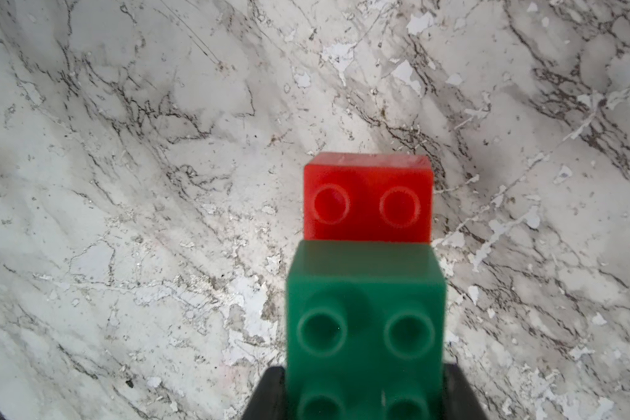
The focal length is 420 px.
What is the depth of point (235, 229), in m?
0.229
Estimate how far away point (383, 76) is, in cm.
20.9
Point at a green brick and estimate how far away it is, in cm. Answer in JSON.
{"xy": [367, 292], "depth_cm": 7.7}
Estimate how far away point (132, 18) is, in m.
0.217
